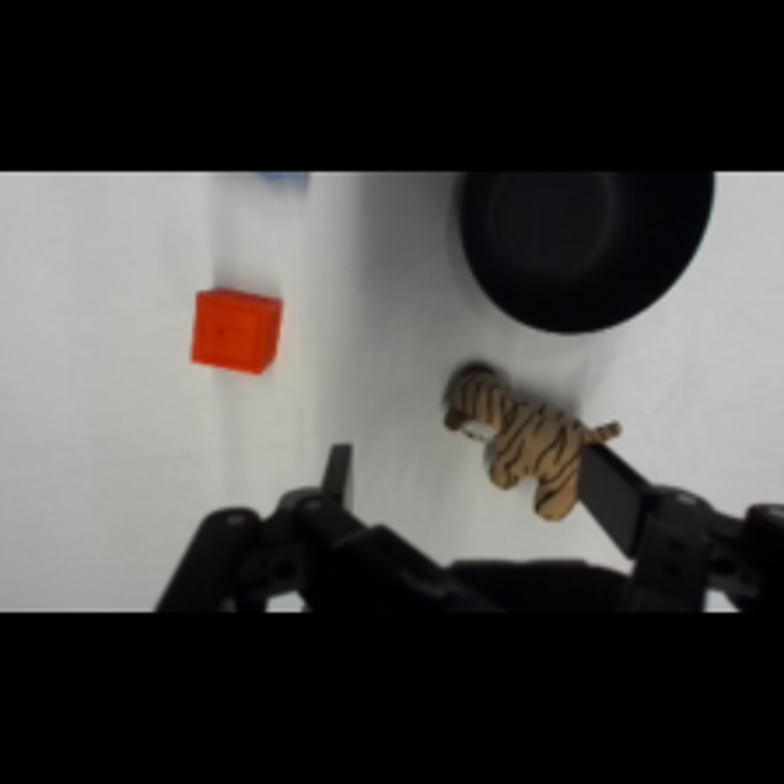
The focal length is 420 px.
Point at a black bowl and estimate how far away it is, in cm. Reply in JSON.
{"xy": [586, 246], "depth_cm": 35.7}
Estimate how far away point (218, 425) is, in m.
0.40
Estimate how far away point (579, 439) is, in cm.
33.5
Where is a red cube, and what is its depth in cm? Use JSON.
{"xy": [236, 330], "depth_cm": 32.7}
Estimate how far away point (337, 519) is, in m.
0.11
